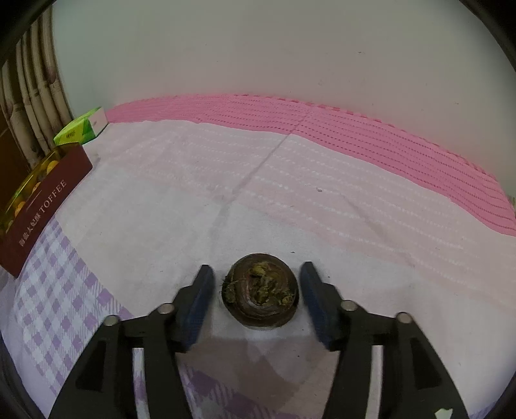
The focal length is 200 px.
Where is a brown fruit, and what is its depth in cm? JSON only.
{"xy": [261, 295], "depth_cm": 10.1}
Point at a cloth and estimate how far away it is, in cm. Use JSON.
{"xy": [200, 206], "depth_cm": 16.8}
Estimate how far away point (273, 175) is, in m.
0.189
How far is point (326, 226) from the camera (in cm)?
14.9
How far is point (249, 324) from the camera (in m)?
0.099
